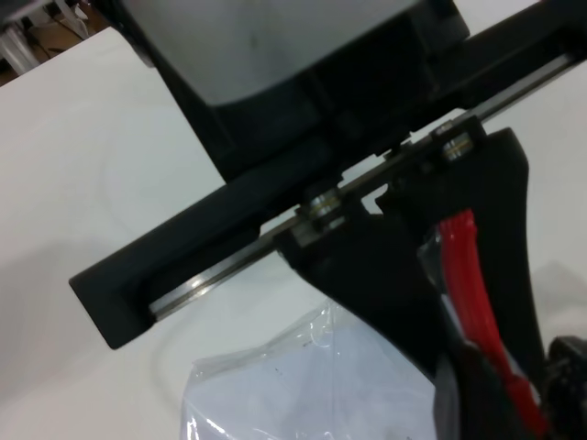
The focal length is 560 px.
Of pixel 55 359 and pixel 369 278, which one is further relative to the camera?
pixel 55 359

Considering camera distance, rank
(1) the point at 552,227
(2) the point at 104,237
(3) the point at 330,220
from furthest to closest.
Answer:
(2) the point at 104,237 > (1) the point at 552,227 > (3) the point at 330,220

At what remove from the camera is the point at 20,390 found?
13.16 inches

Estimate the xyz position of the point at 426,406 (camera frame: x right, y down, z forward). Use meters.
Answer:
(0.061, 0.081, 0.249)

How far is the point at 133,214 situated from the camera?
1.317 feet

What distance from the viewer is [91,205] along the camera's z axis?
1.387 feet

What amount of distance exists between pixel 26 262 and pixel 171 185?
119 mm

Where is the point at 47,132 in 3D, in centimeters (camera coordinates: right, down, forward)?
(-21.9, -8.4, 51.1)

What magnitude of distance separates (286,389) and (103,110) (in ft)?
1.113

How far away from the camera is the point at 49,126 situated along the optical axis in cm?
51.7

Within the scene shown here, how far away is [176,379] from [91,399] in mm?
53

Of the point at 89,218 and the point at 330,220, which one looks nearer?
the point at 330,220

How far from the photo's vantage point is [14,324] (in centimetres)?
37.0

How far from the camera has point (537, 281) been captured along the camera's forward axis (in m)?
0.274

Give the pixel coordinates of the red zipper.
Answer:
(470, 274)

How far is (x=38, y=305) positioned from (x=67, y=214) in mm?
80

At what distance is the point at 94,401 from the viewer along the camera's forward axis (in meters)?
0.311

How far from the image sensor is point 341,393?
0.264 m
